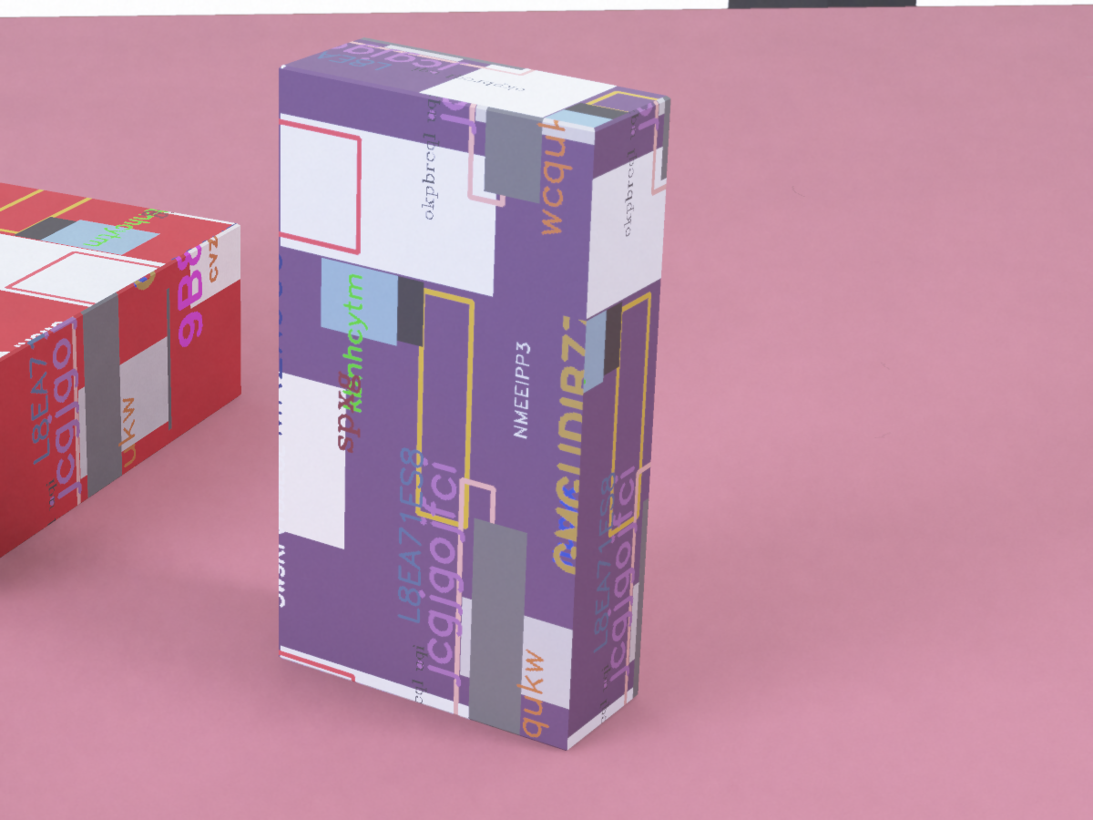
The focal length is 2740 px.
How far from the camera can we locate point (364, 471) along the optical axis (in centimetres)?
72.4

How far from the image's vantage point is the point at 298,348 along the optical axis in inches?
28.44

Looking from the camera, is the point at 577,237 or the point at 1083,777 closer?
the point at 577,237

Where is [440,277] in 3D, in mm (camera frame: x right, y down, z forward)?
(-27, -33, 691)

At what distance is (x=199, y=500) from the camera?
0.858 m

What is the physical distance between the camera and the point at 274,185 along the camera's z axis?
3.816 ft

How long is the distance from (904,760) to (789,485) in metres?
0.180

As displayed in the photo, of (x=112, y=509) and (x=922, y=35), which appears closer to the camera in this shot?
(x=112, y=509)

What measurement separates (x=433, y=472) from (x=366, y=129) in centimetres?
9.1

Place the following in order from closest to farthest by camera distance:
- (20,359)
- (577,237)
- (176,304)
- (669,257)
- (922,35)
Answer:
1. (577,237)
2. (20,359)
3. (176,304)
4. (669,257)
5. (922,35)

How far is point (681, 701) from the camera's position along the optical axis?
2.448 ft

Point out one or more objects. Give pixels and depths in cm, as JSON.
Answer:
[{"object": "box", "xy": [467, 381], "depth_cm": 69.7}]

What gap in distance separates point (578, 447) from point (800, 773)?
106 mm

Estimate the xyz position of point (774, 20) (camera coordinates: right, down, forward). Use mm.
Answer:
(122, -208, 1466)

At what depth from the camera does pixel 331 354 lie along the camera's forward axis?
0.717m

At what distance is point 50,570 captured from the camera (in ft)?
2.648

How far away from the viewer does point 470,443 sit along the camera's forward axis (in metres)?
0.702

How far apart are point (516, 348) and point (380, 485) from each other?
0.062 metres
